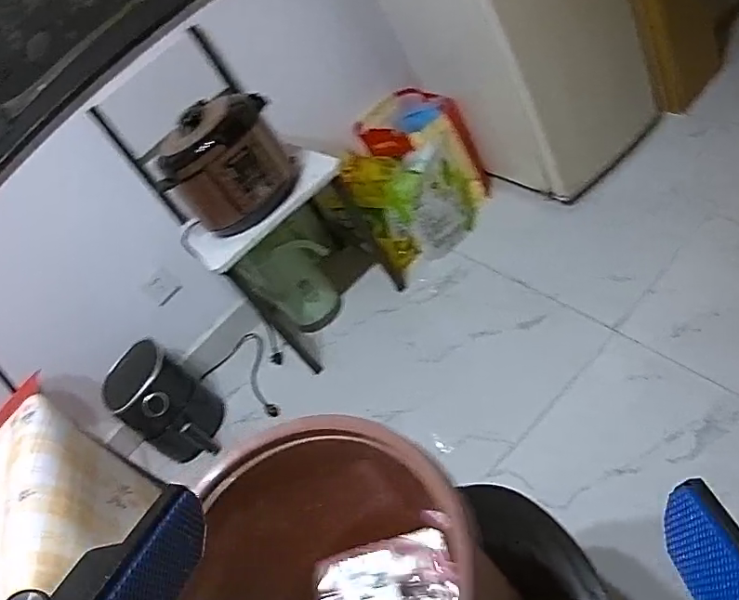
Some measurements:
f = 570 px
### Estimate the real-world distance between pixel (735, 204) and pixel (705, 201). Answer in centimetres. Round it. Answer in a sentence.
The 3D distance between pixel (735, 204) and pixel (705, 201) comes to 8 cm.

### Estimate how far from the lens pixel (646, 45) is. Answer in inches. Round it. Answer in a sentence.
From the lens, pixel (646, 45) is about 54 in away.

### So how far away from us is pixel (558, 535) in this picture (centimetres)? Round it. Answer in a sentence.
The z-distance from the camera to pixel (558, 535) is 52 cm.

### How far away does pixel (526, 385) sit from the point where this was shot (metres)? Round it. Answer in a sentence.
The distance from the camera to pixel (526, 385) is 1.17 m.

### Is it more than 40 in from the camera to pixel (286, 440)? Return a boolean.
False

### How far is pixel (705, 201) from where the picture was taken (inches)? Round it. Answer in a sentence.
Looking through the camera, pixel (705, 201) is about 49 in away.

